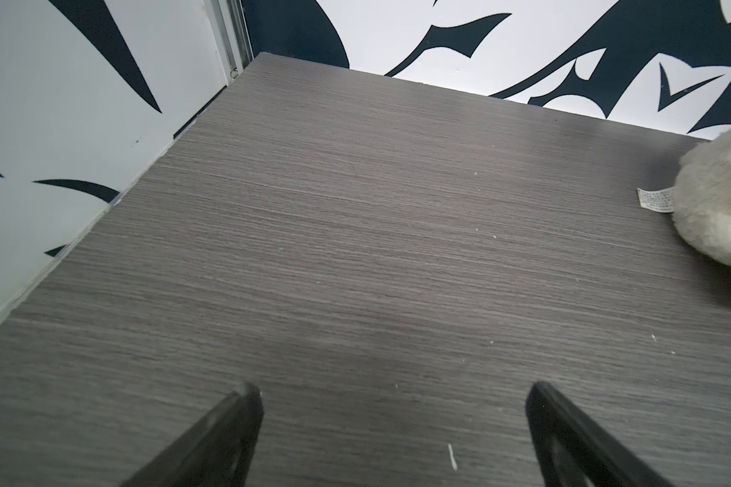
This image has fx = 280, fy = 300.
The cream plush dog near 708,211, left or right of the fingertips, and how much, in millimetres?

right 256mm

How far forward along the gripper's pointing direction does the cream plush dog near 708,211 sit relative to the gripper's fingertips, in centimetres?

14.7cm

